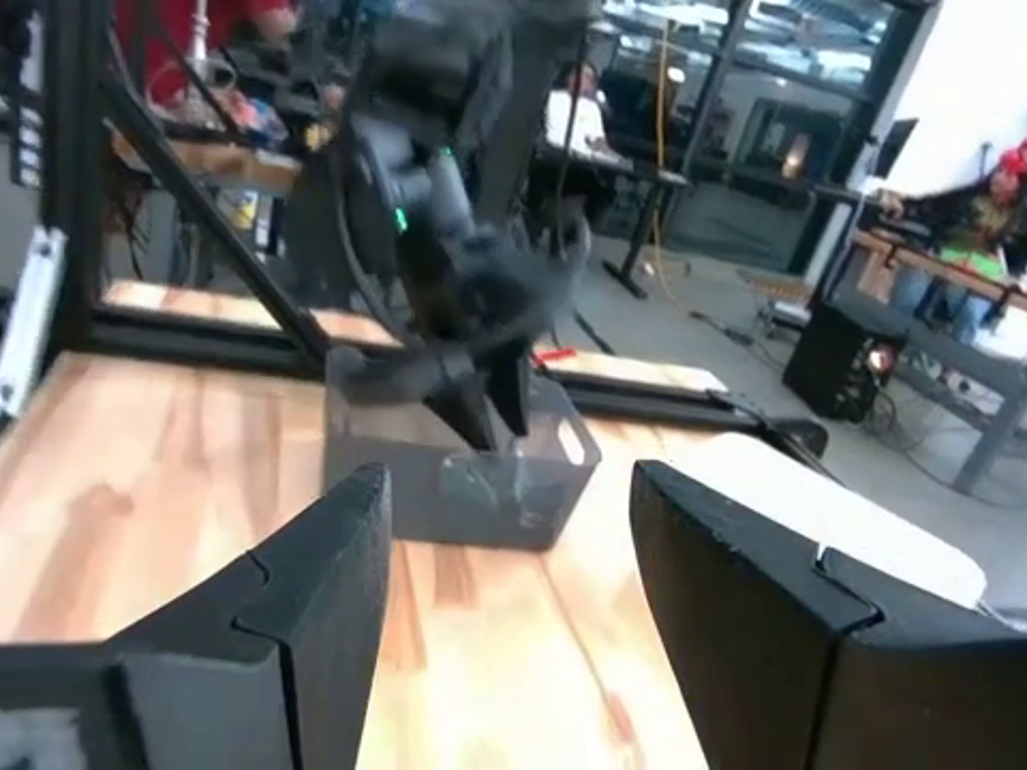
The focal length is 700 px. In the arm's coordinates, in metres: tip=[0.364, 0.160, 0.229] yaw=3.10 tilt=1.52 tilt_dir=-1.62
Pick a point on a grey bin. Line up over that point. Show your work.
Grey bin: at (465, 490)
Where the gripper would land: below the picture
Offset right in the picture ≈ 0.026 m
Offset up in the picture ≈ 0.311 m
Picture right, in the arm's axes = (cos(yaw), sin(yaw)) = (cos(3.10), sin(3.10)) = (-0.999, 0.042)
Picture up, in the arm's axes = (-sin(yaw), cos(yaw)) = (-0.042, -0.999)
Move = offset right × picture right + offset up × picture up = 0.026 × (-0.999, 0.042) + 0.311 × (-0.042, -0.999) = (-0.039, -0.310) m
Goal = tip + move = (0.364, 0.160) + (-0.039, -0.310) = (0.325, -0.150) m
Distance to move = √((-0.039)² + (-0.310)²) = 0.312 m
Already lined up (within 0.02 m)? 0.312 ≥ 0.02, so no
